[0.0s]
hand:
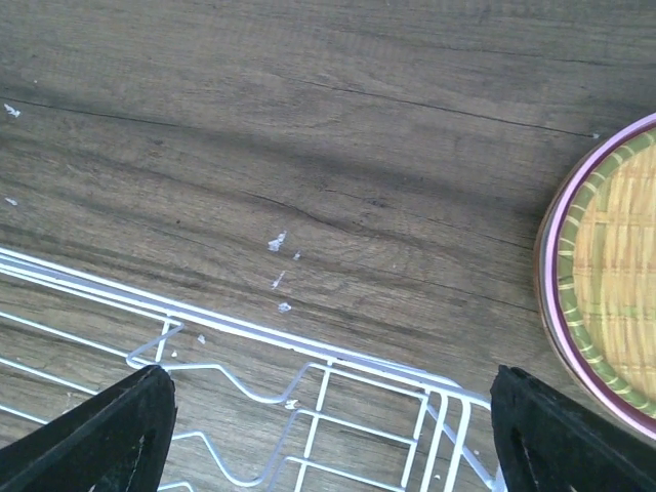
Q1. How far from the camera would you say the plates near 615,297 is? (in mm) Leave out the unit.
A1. 231

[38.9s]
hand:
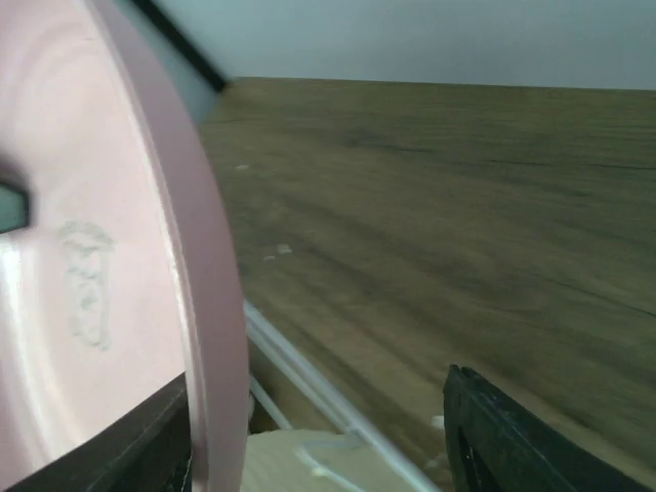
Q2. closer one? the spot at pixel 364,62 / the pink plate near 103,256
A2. pink plate near 103,256

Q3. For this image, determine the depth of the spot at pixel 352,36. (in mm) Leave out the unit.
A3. 449

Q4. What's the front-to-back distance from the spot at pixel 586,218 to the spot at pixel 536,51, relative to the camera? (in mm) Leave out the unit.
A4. 54

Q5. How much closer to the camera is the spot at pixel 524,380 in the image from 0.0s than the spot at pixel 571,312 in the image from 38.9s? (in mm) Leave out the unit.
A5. 171

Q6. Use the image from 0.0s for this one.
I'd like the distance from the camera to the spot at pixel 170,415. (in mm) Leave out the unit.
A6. 94

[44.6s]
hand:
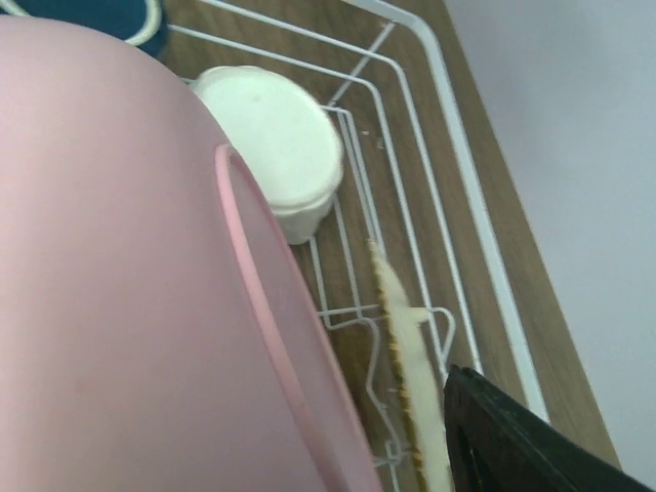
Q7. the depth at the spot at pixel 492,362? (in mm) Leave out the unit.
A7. 415

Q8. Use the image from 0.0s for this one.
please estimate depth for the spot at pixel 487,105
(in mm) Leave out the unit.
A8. 273

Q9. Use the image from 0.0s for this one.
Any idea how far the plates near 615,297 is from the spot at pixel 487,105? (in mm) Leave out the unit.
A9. 146

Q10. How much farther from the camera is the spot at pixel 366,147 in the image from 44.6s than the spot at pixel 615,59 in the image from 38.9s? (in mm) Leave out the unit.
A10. 115

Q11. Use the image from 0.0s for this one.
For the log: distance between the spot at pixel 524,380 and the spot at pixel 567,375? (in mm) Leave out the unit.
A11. 220

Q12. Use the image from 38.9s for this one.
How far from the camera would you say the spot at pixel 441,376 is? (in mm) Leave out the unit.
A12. 275

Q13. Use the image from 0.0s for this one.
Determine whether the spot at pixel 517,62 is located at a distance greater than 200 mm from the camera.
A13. yes

